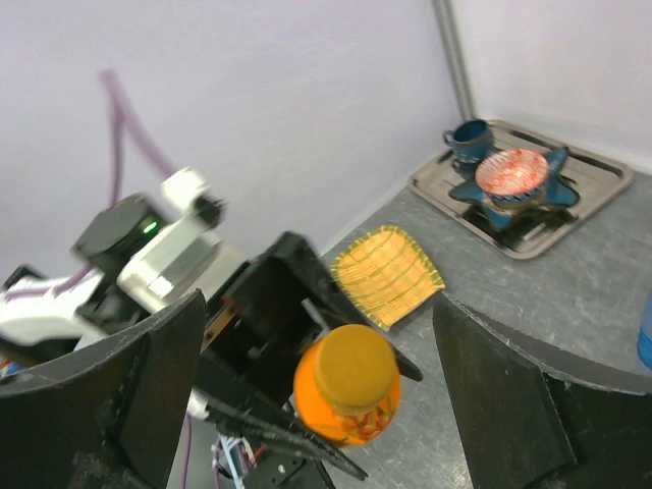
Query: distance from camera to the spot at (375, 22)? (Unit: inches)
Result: Approximately 29.9 inches.
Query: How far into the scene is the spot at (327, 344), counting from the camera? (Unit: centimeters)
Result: It's 19.5 centimeters away.
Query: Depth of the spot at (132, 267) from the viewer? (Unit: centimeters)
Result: Depth: 19.5 centimeters.
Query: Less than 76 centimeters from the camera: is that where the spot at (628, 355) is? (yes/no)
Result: Yes.
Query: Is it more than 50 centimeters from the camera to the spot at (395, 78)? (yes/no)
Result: Yes.
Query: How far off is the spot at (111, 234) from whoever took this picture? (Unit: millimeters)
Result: Around 267 millimeters.
